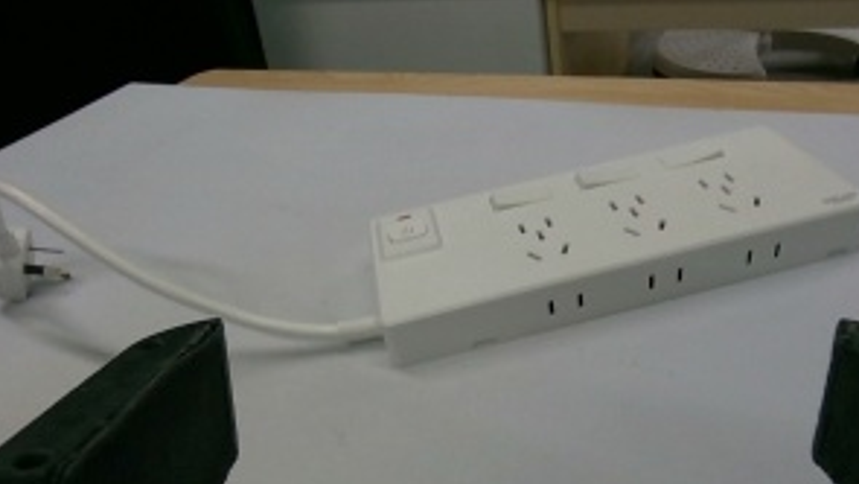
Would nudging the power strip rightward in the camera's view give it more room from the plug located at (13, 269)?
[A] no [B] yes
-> [B] yes
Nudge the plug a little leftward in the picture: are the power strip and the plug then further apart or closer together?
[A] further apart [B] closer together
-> [A] further apart
